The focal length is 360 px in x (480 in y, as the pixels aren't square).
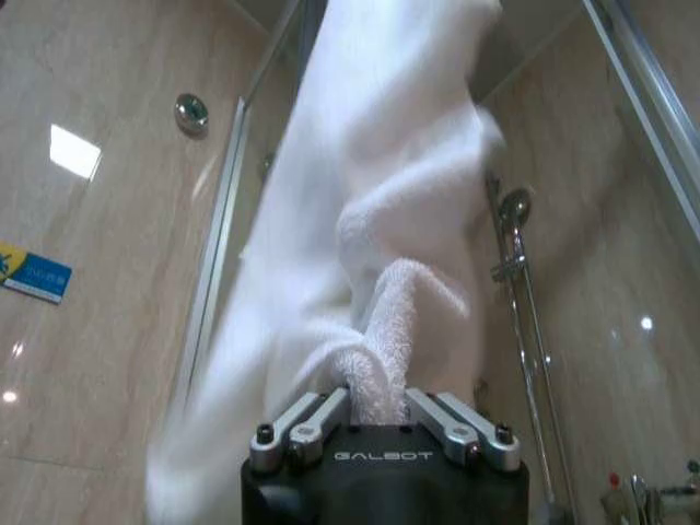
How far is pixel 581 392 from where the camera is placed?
36.79 inches

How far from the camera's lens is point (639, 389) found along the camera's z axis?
2.778ft

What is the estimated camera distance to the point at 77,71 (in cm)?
85.0

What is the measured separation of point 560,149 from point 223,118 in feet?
3.539

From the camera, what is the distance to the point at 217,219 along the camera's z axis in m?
0.936

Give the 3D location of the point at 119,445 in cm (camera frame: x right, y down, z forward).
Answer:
(-45.7, 26.1, 68.8)

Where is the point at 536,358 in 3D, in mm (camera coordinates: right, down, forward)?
(537, 200, 1045)

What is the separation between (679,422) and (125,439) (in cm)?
117.1

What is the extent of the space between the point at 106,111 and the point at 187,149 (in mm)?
189

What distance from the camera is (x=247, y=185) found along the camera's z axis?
3.328ft

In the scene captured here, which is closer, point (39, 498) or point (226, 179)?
point (39, 498)

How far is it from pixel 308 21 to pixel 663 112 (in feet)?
2.256

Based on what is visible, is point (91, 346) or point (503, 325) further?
point (503, 325)

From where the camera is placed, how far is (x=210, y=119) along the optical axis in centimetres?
105.4

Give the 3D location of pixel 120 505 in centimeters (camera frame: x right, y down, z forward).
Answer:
(-43.7, 33.5, 66.1)

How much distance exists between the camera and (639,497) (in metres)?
0.762

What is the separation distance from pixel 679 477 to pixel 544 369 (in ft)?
1.056

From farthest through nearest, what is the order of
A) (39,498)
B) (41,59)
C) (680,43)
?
(680,43) > (41,59) > (39,498)

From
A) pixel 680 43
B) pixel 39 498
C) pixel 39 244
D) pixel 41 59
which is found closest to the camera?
pixel 39 498

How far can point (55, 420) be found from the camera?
639 mm

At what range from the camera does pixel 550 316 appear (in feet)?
3.428

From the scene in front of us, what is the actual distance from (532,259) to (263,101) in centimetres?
91.7

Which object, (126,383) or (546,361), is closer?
(126,383)
